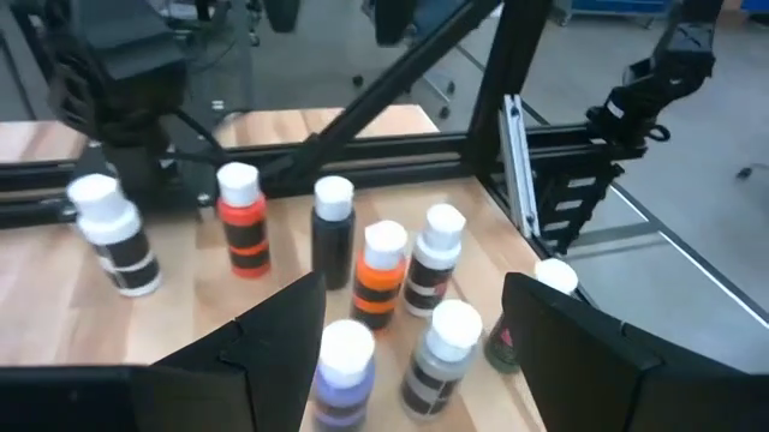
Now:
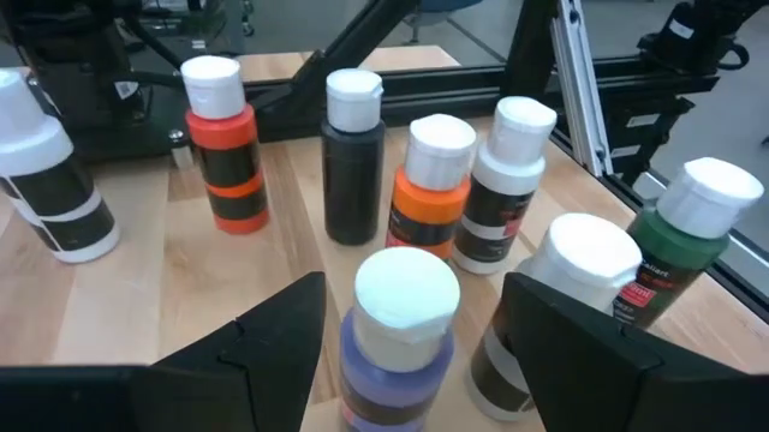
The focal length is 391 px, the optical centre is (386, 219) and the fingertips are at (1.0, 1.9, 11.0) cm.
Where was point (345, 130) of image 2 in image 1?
[326, 219]
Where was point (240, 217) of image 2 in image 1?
[250, 267]
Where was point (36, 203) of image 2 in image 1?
[115, 260]
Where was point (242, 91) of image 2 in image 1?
[257, 186]
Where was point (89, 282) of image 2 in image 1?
[143, 311]
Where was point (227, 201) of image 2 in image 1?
[242, 257]
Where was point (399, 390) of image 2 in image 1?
[342, 398]
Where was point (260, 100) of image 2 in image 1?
[267, 169]
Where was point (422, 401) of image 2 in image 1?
[355, 405]
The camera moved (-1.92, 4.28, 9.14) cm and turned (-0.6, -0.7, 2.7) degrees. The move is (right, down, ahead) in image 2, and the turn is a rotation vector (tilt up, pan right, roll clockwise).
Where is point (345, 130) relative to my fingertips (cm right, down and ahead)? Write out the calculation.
Same point in image 1: (326, 219)
Lens distortion: small
Corrected for the turn = (326, 219) rotated by (0.6, 0.7, -2.7) degrees = (331, 218)
Parallax in y = 218 - 130 = 88 px
Pixels from centre = 218 - 219 = -1 px
Depth = (focal length * move down - pixels from centre * move ahead) / parallax = (391 * 4.28 - (-1) * 9.14) / 88 = (1673.48 - (-9.14)) / 88 = 1682.62 / 88 = 19.1 cm
Right of the camera = (x - centre x) * depth / focal length = (345 - 386) * 19.1 / 391 = -2.0 cm
Down from the camera = (y - centre y) * depth / focal length = (130 - 219) * 19.1 / 391 = -4.3 cm
From the fingertips = (right, down, depth) - fingertips = (-2.0, -4.3, 19.1) - (1.0, 1.9, 11.0) = (-3.0, -6.2, 8.1) cm
Would the fingertips close on that exact spot? no
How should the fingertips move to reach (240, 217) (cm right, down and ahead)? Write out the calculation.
Same point in image 1: (250, 267)
Lens distortion: small
Corrected for the turn = (250, 267) rotated by (0.6, 0.7, -2.7) degrees = (258, 269)
Parallax in y = 269 - 217 = 52 px
Pixels from centre = 269 - 219 = 50 px
Depth = (focal length * move down - pixels from centre * move ahead) / parallax = (391 * 4.28 - 50 * 9.14) / 52 = (1673.48 - 457) / 52 = 1216.48 / 52 = 23.4 cm
Right of the camera = (x - centre x) * depth / focal length = (240 - 386) * 23.4 / 391 = -8.7 cm
Down from the camera = (y - centre y) * depth / focal length = (217 - 219) * 23.4 / 391 = -0.1 cm
From the fingertips = (right, down, depth) - fingertips = (-8.7, -0.1, 23.4) - (1.0, 1.9, 11.0) = (-9.7, -2.0, 12.4) cm
Would the fingertips close on that exact spot? no
